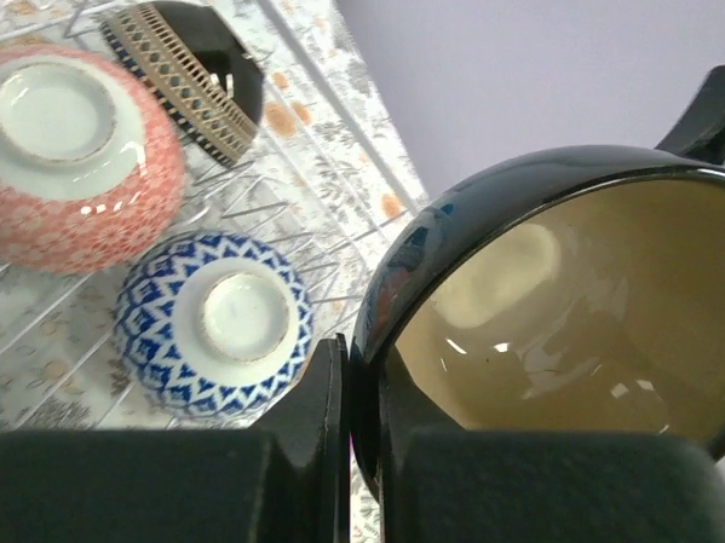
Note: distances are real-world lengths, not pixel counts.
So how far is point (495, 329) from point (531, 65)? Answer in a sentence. That's roughly 0.621 meters.
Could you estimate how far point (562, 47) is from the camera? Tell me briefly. Looks like 0.662 meters.
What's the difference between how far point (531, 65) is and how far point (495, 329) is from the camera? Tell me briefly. 0.518 meters more distance.
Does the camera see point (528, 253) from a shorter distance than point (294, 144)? yes
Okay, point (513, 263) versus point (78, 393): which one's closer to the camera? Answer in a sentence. It's point (513, 263).
